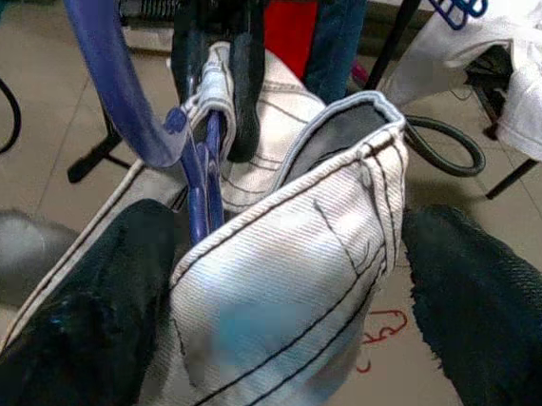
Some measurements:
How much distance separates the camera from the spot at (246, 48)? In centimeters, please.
16.9 cm
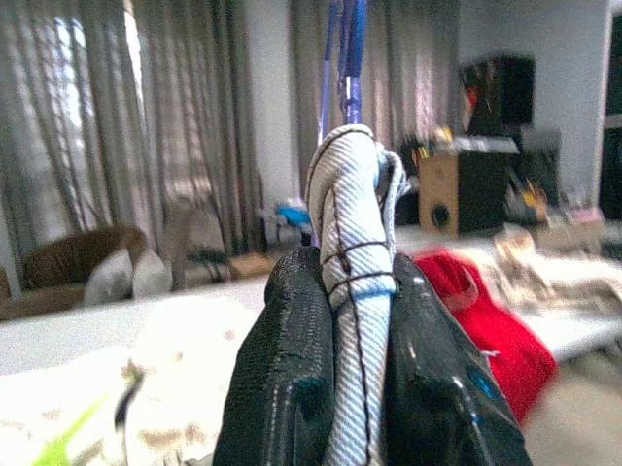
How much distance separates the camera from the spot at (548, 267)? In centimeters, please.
83.7 cm
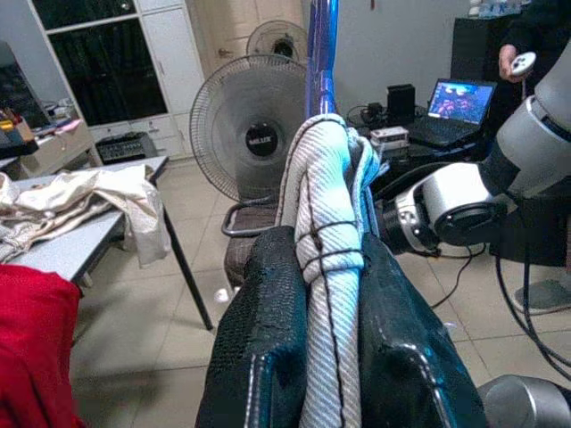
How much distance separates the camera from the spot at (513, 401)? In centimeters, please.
36.9 cm
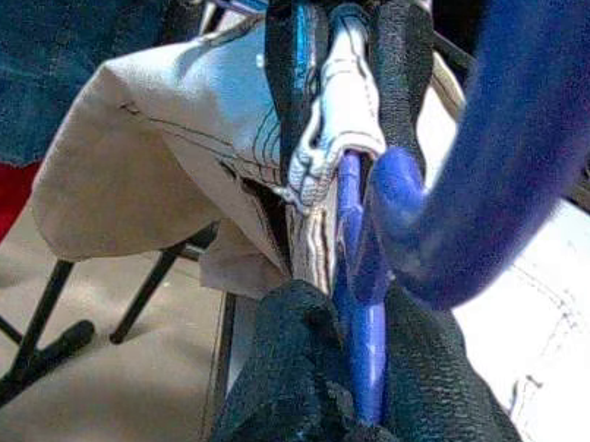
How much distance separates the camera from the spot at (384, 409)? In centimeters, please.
6.4 cm
